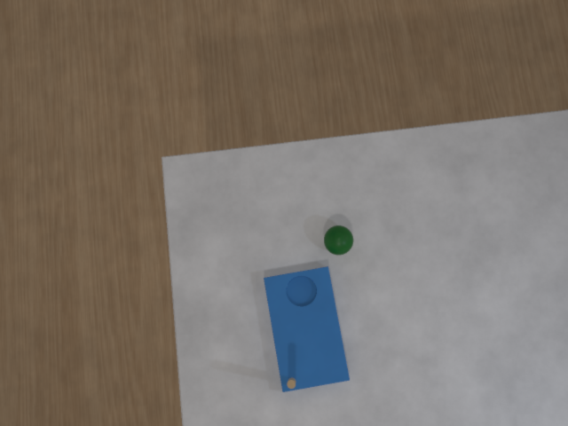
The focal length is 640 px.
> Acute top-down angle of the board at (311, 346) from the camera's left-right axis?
About 80 degrees.
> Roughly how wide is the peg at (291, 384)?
About 0.4 in.
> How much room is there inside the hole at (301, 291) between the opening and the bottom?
About 0.3 in.
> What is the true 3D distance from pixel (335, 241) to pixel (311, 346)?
About 5.5 in.
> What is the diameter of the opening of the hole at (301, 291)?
About 1.6 in.
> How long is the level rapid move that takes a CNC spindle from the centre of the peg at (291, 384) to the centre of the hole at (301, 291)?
About 4.6 in.
